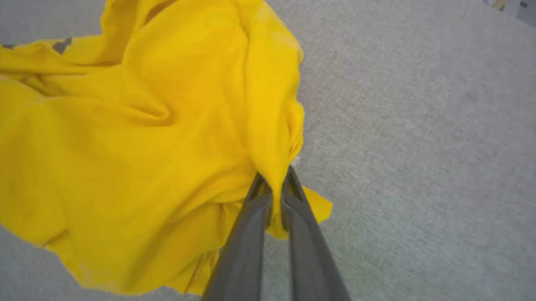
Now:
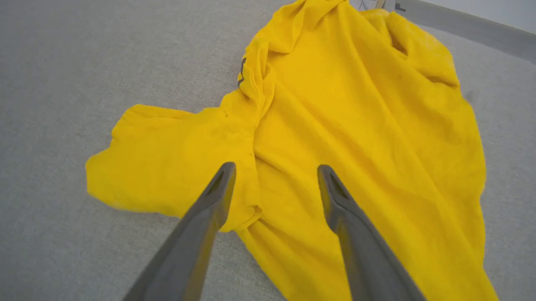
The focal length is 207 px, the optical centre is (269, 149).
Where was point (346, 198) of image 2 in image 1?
on the gripper
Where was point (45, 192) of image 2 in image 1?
[57, 272]
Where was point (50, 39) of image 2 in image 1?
[74, 9]
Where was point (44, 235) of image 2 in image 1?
out of view
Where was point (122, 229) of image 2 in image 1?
out of view
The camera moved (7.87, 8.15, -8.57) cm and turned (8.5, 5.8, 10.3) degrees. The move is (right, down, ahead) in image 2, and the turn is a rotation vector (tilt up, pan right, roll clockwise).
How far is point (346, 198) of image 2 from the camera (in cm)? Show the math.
Same point in image 1: it moves with the camera, so can't triangulate
Estimated depth ≈ 8.6 cm
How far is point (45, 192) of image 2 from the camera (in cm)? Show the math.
Same point in image 1: (57, 272)
Lens distortion: too large to triangulate
Estimated depth ≈ 18.3 cm
